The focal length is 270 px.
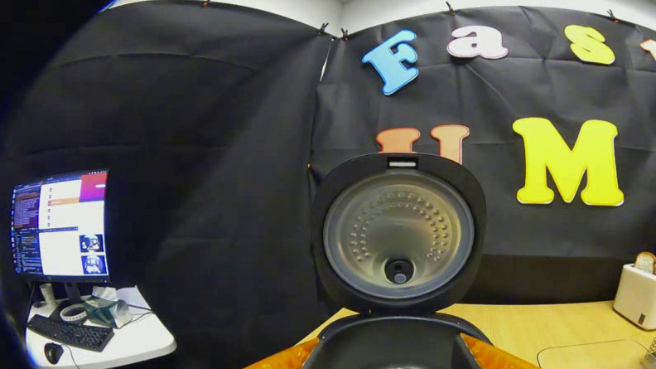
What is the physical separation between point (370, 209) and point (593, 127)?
683mm

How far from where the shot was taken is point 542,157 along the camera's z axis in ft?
1.710

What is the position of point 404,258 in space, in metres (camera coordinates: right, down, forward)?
(0.100, 0.110, 0.324)

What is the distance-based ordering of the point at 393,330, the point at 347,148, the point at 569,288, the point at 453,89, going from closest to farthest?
the point at 393,330 < the point at 569,288 < the point at 453,89 < the point at 347,148

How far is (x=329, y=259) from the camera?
1.117 ft

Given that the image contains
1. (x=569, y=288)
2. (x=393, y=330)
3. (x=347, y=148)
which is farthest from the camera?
(x=347, y=148)

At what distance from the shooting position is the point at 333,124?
93.3 cm

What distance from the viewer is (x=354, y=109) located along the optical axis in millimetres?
919

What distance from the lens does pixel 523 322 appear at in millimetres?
384

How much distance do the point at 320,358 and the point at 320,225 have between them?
0.224m

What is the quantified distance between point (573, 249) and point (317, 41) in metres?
1.273

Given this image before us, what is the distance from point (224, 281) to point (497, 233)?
2.797 ft

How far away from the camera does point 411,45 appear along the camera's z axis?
0.820 metres

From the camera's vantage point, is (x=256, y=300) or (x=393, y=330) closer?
(x=393, y=330)

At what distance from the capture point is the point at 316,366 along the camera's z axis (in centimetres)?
10.5

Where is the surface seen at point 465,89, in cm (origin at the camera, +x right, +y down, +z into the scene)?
(38.8, -35.0, 68.0)

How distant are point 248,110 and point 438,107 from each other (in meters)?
0.618

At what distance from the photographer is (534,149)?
0.536 metres

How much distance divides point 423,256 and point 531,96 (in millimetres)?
640

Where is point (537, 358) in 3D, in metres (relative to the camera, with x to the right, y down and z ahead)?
(0.336, 0.320, 0.239)

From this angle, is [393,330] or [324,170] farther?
[324,170]

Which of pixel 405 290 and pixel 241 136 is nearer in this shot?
pixel 405 290

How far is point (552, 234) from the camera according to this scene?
480mm
